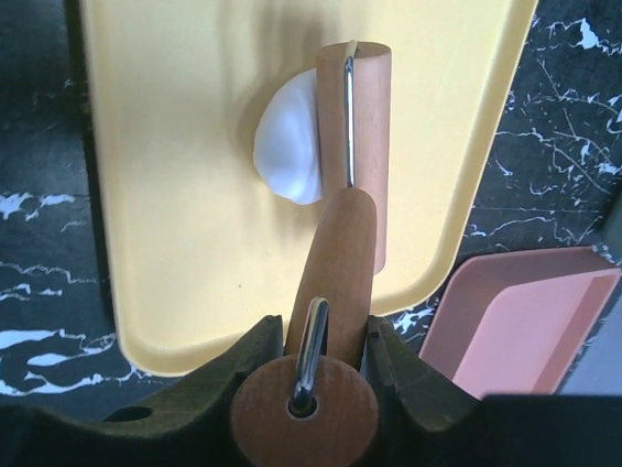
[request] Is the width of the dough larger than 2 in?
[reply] no
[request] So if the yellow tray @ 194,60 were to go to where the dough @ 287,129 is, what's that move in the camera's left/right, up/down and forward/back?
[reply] 1.4 in right, 0.9 in down and 0.4 in forward
